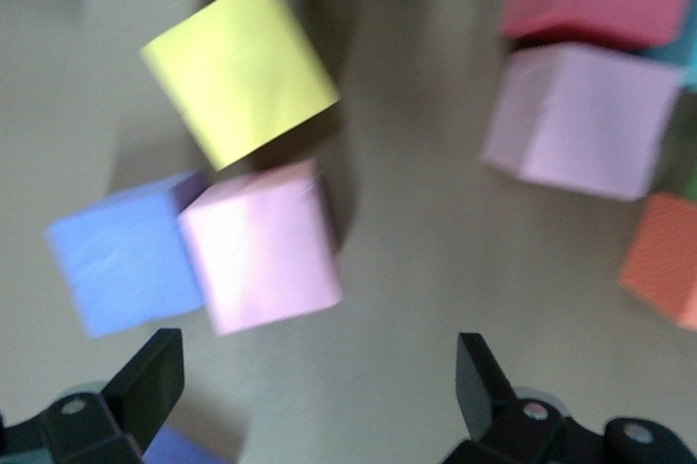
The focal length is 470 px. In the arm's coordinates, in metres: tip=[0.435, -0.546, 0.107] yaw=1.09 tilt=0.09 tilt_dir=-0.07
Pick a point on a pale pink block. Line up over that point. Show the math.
Pale pink block: at (582, 115)
Where the gripper would land: (324, 293)
Offset right in the picture ≈ 0.120 m
Offset up in the picture ≈ 0.081 m
Picture right, in the arm's axes = (cos(yaw), sin(yaw)) = (cos(1.09), sin(1.09)) = (0.462, 0.887)
Picture up, in the arm's axes = (-sin(yaw), cos(yaw)) = (-0.887, 0.462)
Move = offset right × picture right + offset up × picture up = 0.120 × (0.462, 0.887) + 0.081 × (-0.887, 0.462) = (-0.016, 0.144) m
Target = tip + move = (0.435, -0.546) + (-0.016, 0.144) = (0.419, -0.402) m
Length of the move = √((-0.016)² + 0.144²) = 0.145 m
Lined up before moving (within 0.02 m)? 0.145 ≥ 0.02, so no
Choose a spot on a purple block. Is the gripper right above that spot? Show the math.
Purple block: at (172, 446)
Where the gripper would land: (324, 293)
Offset right in the picture ≈ -0.103 m
Offset up in the picture ≈ -0.126 m
Picture right, in the arm's axes = (cos(yaw), sin(yaw)) = (cos(1.09), sin(1.09)) = (0.462, 0.887)
Picture up, in the arm's axes = (-sin(yaw), cos(yaw)) = (-0.887, 0.462)
Move = offset right × picture right + offset up × picture up = -0.103 × (0.462, 0.887) + (-0.126) × (-0.887, 0.462) = (0.064, -0.150) m
Target = tip + move = (0.435, -0.546) + (0.064, -0.150) = (0.499, -0.696) m
Length of the move = √(0.064² + (-0.150)²) = 0.163 m
Lined up (within 0.02 m)? 0.163 ≥ 0.02, so no
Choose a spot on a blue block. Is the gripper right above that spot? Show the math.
Blue block: at (119, 248)
Where the gripper would land: (324, 293)
Offset right in the picture ≈ -0.094 m
Offset up in the picture ≈ 0.025 m
Picture right, in the arm's axes = (cos(yaw), sin(yaw)) = (cos(1.09), sin(1.09)) = (0.462, 0.887)
Picture up, in the arm's axes = (-sin(yaw), cos(yaw)) = (-0.887, 0.462)
Move = offset right × picture right + offset up × picture up = -0.094 × (0.462, 0.887) + 0.025 × (-0.887, 0.462) = (-0.066, -0.072) m
Target = tip + move = (0.435, -0.546) + (-0.066, -0.072) = (0.369, -0.618) m
Length of the move = √((-0.066)² + (-0.072)²) = 0.098 m
Lined up (within 0.02 m)? 0.098 ≥ 0.02, so no
